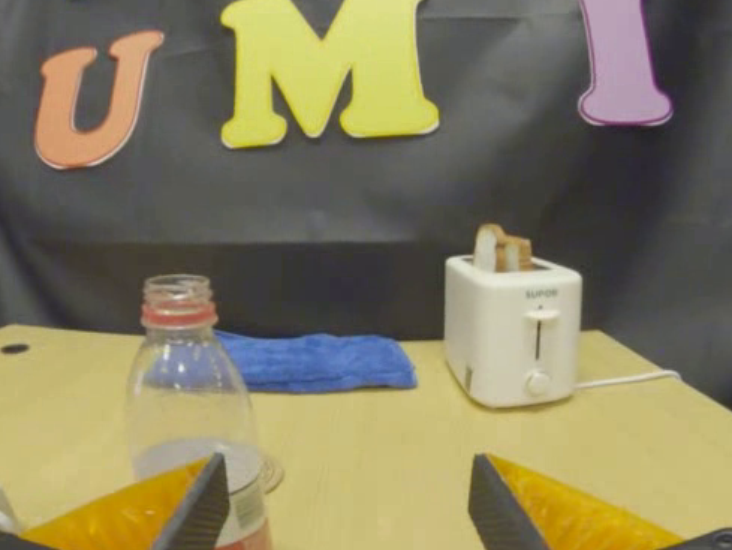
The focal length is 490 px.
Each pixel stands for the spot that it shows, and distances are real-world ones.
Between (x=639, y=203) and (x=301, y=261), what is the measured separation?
53.4 cm

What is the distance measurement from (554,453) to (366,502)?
0.608 ft

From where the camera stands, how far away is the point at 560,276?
483 millimetres

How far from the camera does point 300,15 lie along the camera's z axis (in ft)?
2.312

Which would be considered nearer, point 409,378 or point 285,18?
point 409,378

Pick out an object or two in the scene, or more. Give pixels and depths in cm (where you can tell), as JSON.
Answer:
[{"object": "bottle", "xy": [196, 450]}, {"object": "cloth", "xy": [316, 363], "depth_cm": 63.1}, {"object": "worktop", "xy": [413, 541], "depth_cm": 28.6}]

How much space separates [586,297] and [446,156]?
0.326 meters

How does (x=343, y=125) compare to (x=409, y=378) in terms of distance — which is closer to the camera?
(x=409, y=378)

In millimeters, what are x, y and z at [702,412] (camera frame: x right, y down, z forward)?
(376, 180, 418)

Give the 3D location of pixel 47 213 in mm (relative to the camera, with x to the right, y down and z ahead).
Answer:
(-645, -133, 806)

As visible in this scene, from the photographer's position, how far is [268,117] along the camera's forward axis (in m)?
0.726

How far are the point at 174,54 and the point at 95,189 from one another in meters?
0.329

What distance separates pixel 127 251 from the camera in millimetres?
778

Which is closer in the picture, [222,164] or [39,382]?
[39,382]

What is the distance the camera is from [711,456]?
0.330 meters

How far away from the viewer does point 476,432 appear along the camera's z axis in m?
0.457

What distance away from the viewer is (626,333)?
0.673m

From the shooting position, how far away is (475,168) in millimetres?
673
